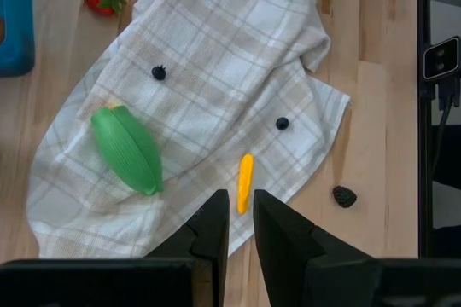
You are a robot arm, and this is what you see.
To lose sight of the green pod as quickly as possible by panning, which way should the camera go, left or right?
Right.
From the camera's view, does the green pod add to the count of things on the gripper's right side?
No.
